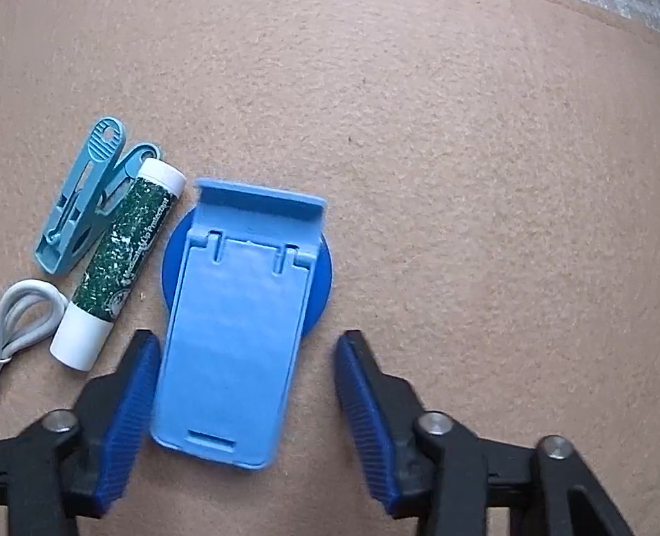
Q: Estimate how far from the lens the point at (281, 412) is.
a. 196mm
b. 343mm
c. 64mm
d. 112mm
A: d
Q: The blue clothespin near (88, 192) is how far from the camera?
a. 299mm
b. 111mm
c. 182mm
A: b
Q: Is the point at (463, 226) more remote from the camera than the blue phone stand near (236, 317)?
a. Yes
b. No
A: a
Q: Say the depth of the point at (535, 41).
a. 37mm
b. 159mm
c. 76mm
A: b
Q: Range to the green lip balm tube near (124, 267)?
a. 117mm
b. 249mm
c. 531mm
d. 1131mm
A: a
